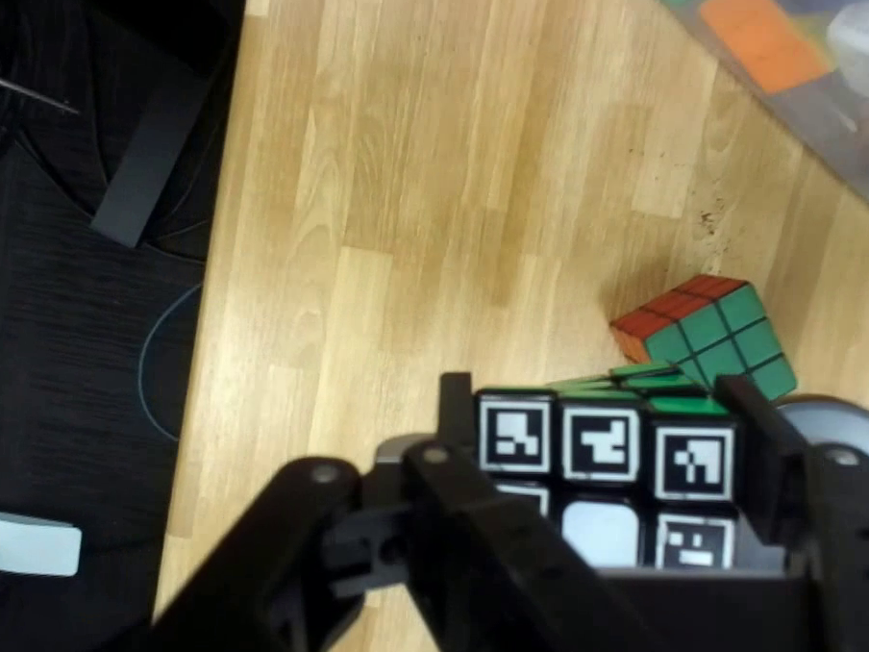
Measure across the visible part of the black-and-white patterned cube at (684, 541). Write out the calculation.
Actual size ≈ 1.5 cm
Opposite edges: (656, 540), (733, 545)
Size in the image = √((733 - 656)² + (545 - 540)²) = 77 px
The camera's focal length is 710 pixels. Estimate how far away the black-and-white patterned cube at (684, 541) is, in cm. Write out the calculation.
Depth = focal length · actual size / size in the image = 710 · 1.5 / 77 = 13.8 cm
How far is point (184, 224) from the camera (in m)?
1.043
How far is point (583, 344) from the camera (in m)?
0.369
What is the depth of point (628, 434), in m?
0.142
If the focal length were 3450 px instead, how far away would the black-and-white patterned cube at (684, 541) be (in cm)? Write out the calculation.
Depth = focal length · actual size / size in the image = 3450 · 1.5 / 77 = 67.2 cm
